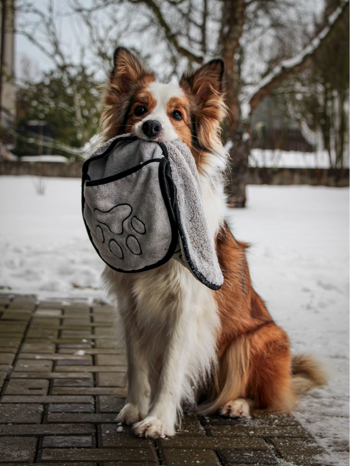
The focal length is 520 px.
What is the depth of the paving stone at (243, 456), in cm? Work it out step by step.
Edge pixels: (218, 457), (276, 457)
Real span ≈ 26.1 cm
Apparent span = 276 − 218 = 58 px
Depth = focal length × real span / apparent span = 520 × 26.1 / 58 = 234.0 cm
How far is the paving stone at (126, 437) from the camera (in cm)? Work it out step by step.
Edge pixels: (99, 440), (152, 441)
Real span ≈ 25.7 cm
Apparent span = √((152 − 99)² + (441 − 440)²) = 53 px
Depth = focal length × real span / apparent span = 520 × 25.7 / 53 = 252.2 cm
